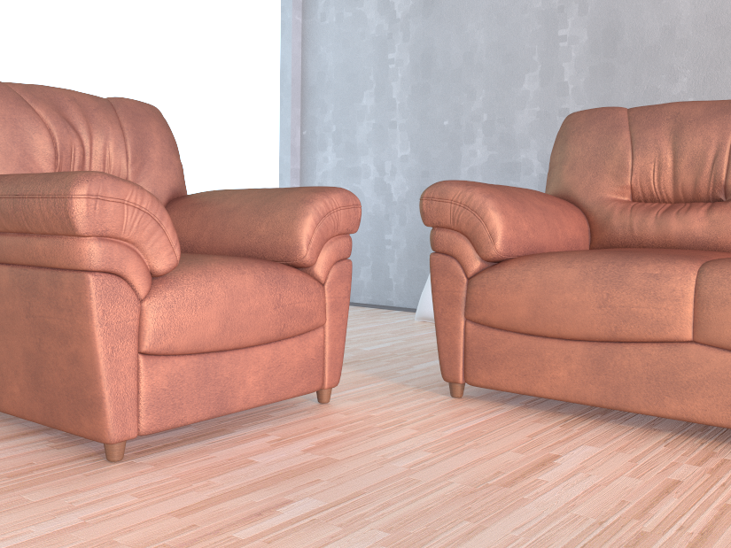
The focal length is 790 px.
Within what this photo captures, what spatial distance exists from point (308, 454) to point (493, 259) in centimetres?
82

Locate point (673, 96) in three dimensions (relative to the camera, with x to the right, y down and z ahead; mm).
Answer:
(1412, -811, 3586)

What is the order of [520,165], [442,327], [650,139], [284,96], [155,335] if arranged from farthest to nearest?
[284,96], [520,165], [650,139], [442,327], [155,335]

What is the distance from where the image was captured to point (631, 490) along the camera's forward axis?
158 cm

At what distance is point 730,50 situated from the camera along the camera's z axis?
135 inches

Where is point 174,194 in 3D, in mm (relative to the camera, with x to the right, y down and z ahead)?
(-622, -259, 2552)

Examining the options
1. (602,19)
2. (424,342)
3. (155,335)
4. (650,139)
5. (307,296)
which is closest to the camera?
(155,335)

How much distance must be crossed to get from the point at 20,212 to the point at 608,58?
2976 mm

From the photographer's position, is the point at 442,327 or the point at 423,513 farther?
the point at 442,327

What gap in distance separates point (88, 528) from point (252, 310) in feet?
2.33

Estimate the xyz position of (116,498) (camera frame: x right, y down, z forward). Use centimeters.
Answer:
(-47, 42, 149)

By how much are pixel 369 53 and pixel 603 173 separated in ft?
7.44

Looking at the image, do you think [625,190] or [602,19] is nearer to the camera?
[625,190]

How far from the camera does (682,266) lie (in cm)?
194

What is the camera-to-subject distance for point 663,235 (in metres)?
2.50

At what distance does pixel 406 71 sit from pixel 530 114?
837 millimetres

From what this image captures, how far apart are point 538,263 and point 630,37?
2033mm

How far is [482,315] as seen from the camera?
2.25m

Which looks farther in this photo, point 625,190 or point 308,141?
point 308,141

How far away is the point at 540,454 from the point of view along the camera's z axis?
181 cm

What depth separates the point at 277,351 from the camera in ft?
6.74

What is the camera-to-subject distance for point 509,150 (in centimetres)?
410

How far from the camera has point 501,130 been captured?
13.5ft
